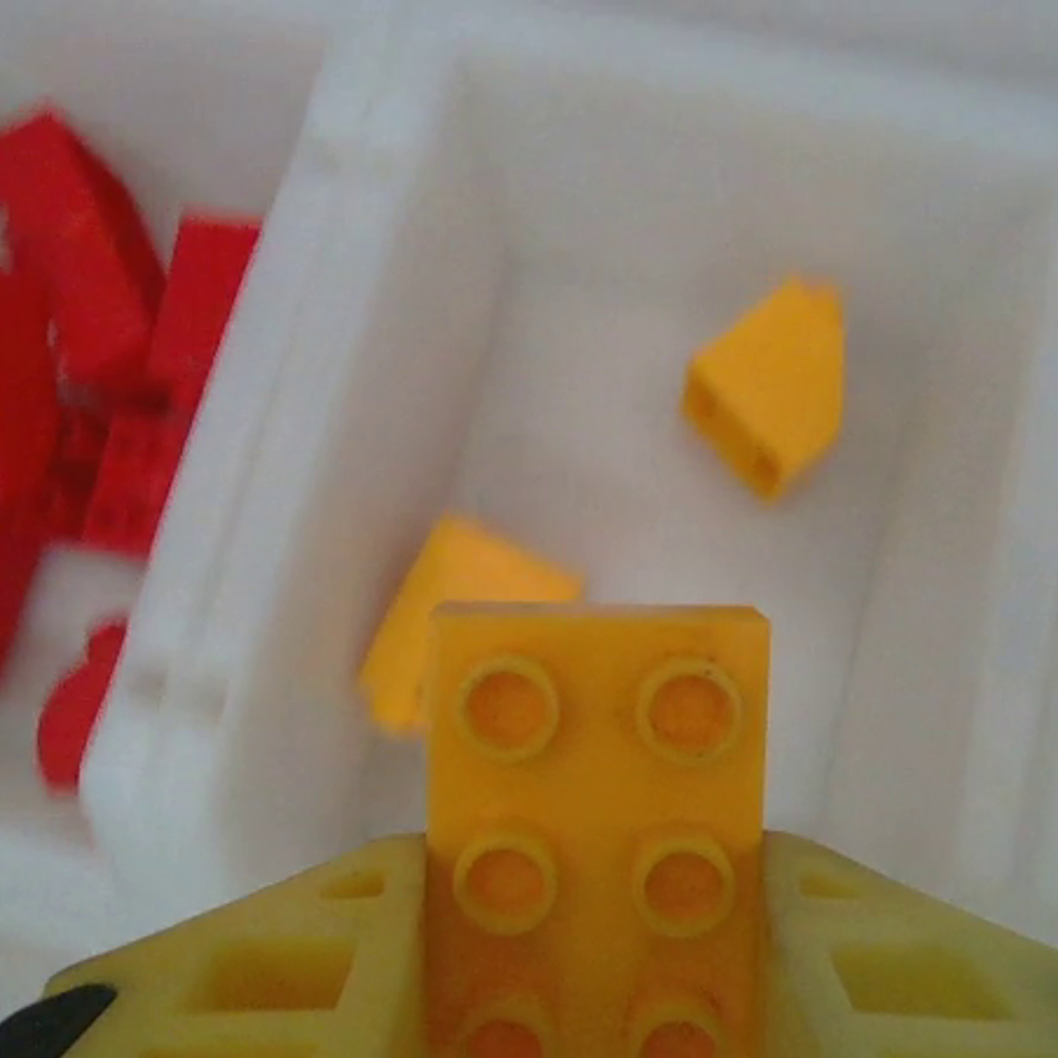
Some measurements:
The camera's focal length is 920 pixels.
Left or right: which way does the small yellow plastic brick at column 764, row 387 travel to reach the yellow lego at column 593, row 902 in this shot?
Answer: left
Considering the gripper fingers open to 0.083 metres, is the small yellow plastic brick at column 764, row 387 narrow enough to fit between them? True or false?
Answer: true
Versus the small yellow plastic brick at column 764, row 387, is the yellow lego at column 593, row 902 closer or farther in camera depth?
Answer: closer
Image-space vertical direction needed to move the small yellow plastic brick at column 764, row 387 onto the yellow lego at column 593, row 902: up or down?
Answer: down
